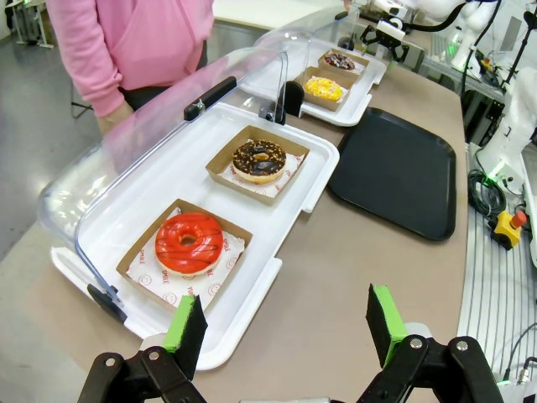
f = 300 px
Hit the white display tray at x=172, y=174 from its right side, as seen in the image: would it move toward the picture's middle? Answer: No.
Once the picture is rotated 180 degrees, which would have the larger top-origin y pixel value, the red donut at x=189, y=243 or the crumb-topped chocolate donut at x=260, y=159? Answer: The crumb-topped chocolate donut.
